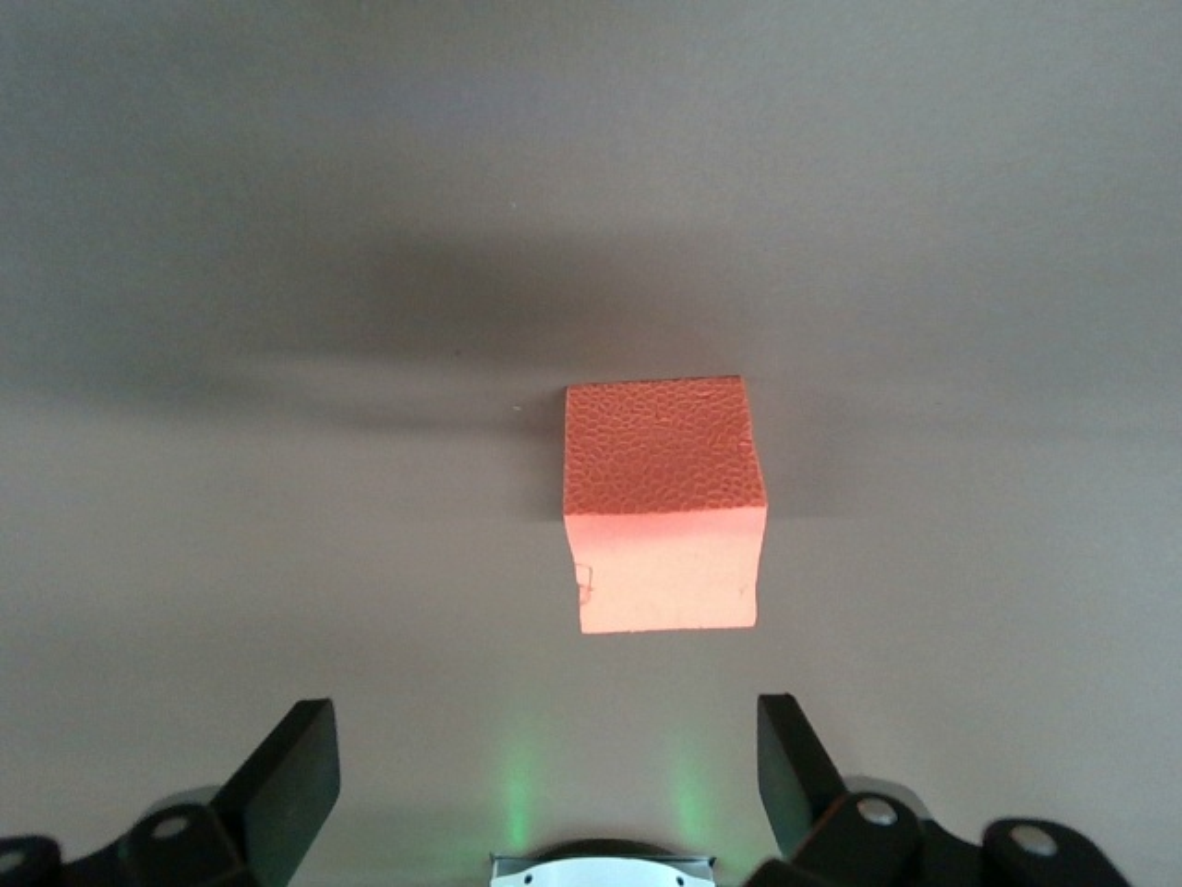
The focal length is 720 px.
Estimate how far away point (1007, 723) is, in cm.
40.4
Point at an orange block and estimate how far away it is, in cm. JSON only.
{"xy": [662, 481], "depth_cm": 21.0}
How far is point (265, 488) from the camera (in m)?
0.28
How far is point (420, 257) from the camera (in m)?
0.21
